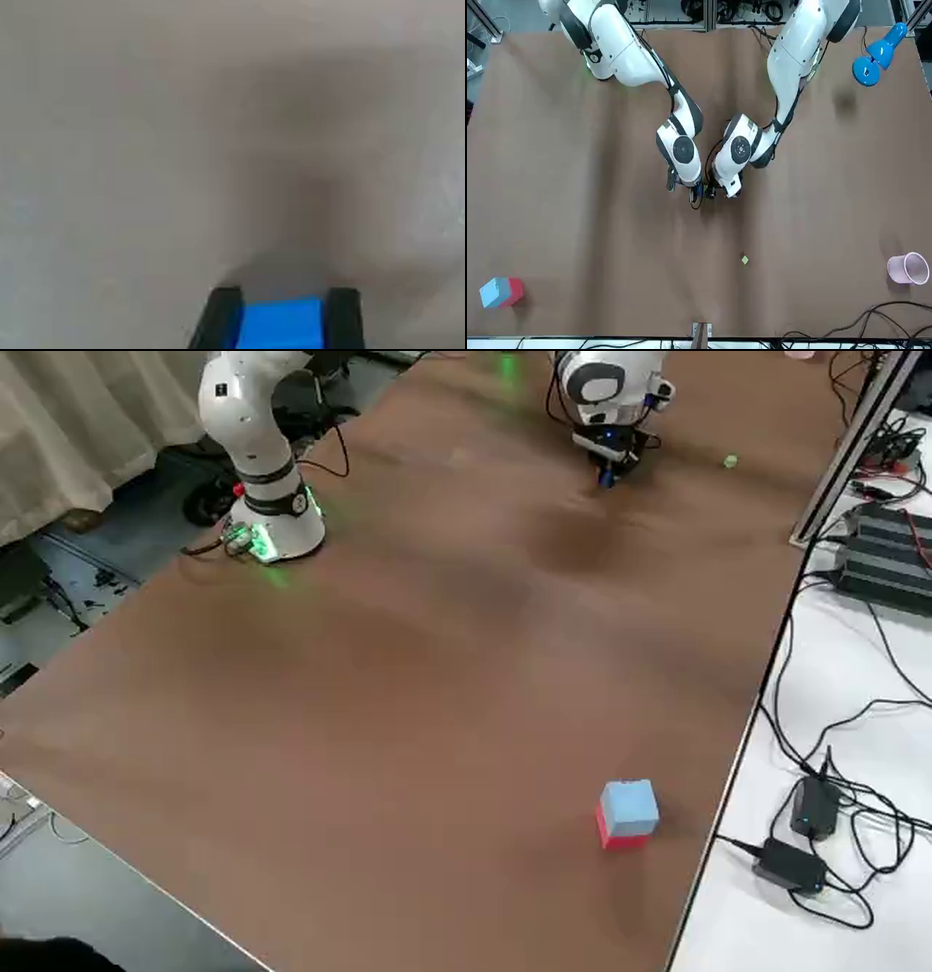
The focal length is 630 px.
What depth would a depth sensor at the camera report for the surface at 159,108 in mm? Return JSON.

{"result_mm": 150}

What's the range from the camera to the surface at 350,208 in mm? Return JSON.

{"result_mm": 152}

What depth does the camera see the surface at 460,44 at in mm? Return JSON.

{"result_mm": 138}

